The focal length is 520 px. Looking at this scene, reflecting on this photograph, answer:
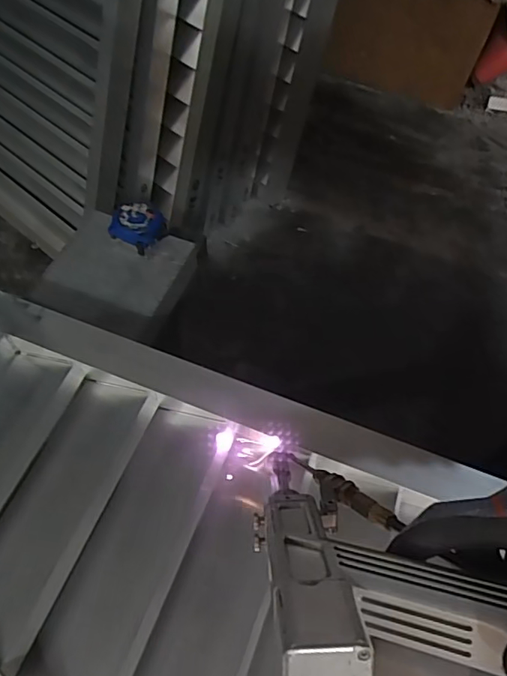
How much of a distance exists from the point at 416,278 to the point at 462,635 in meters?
1.28

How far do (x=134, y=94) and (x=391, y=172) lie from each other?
2.763 ft

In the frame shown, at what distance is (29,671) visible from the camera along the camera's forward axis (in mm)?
393

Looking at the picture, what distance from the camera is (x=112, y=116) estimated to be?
1.15m

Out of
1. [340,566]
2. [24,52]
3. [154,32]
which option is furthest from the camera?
[24,52]

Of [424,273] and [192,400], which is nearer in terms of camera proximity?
[192,400]

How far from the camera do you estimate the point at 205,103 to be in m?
1.20

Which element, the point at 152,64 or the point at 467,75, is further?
the point at 467,75

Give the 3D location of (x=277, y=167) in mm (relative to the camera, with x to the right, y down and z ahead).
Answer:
(69, -501, 1529)

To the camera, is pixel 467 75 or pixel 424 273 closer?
pixel 424 273

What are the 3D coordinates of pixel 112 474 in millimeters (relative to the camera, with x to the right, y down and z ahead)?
(-124, 121, 460)

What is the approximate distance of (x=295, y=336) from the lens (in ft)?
4.44

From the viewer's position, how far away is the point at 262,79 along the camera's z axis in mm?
1308

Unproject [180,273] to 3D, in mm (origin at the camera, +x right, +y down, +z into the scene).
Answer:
(-90, -80, 641)

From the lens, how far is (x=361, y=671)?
226 millimetres

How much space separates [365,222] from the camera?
4.984ft

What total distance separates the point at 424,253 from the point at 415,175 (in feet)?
1.01

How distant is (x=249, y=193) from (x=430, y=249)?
21.57 inches

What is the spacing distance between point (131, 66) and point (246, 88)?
31.0cm

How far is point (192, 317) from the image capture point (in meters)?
1.33

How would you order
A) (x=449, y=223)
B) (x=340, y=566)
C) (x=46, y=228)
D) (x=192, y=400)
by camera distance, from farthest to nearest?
(x=449, y=223)
(x=46, y=228)
(x=192, y=400)
(x=340, y=566)

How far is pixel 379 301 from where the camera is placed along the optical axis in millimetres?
1402

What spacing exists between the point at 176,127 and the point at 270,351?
0.58 meters
